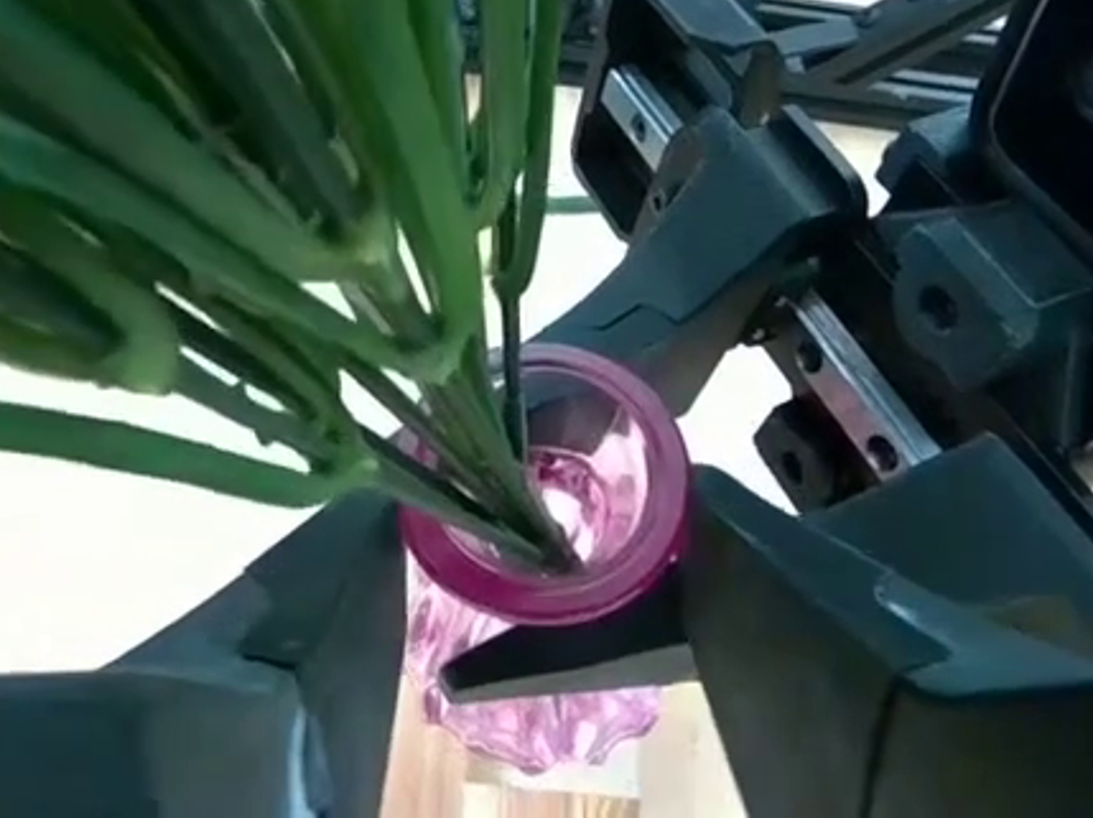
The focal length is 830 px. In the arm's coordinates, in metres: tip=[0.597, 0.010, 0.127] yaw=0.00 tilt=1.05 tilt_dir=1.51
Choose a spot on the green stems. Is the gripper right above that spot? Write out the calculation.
Green stems: pixel (459, 284)
Where the gripper would land: (457, 765)
Error right in the image ≈ -0.016 m
Error up in the image ≈ -0.002 m
Image right, in the arm's axes = (cos(yaw), sin(yaw)) = (cos(0.00), sin(0.00)) = (1.000, 0.000)
Image up, in the arm's axes = (-sin(yaw), cos(yaw)) = (0.000, 1.000)
Move = error right × image right + error up × image up = -0.016 × (1.000, 0.000) + (-0.002) × (0.000, 1.000) = (-0.016, -0.002) m
Target = tip + move = (0.597, 0.010) + (-0.016, -0.002) = (0.581, 0.008) m
Length of the move = √((-0.016)² + (-0.002)²) = 0.016 m
Lined up (within 0.02 m)? 0.016 < 0.02, so yes
